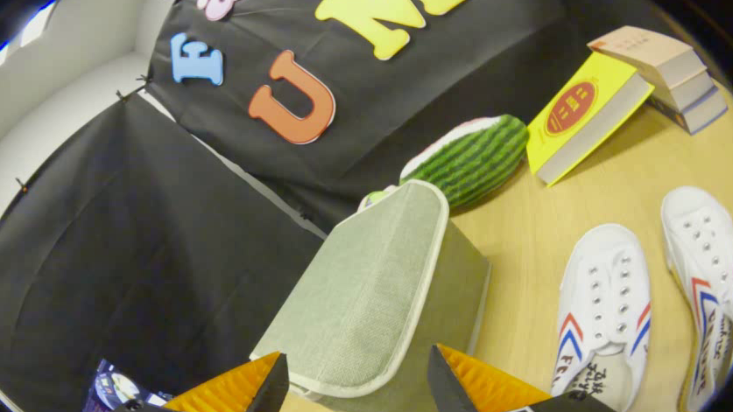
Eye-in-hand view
Input: in the picture how much farther away the striped green watermelon slice near (478, 157) is than the grey-green fabric storage box near (375, 304)
Give it in millimetres. No need to be exact.
Output: About 241 mm
Input: nearer the camera? the spot at (458, 189) or the spot at (560, 191)
Output: The spot at (560, 191)
Input: Along the viewing direction, how far away is the light wooden table near (539, 226)? Give it in millimetres. No need to be exact.
Output: About 354 mm
Input: Am I right that the spot at (224, 241) is closer to the camera than the spot at (378, 137), or not? Write 1 for yes and 0 for no.
Output: 0
Input: How far away from the viewer does the spot at (334, 105) sit? Give it in millimetres. No need to be exact.
Output: About 838 mm
Input: I want to know how far the spot at (361, 197) is from the camera. Give it in millimetres. No need to be exact.
Output: About 1028 mm
Input: I'd like the distance from the camera to the spot at (458, 89). Give it in millimetres. No need to be exact.
Output: About 653 mm
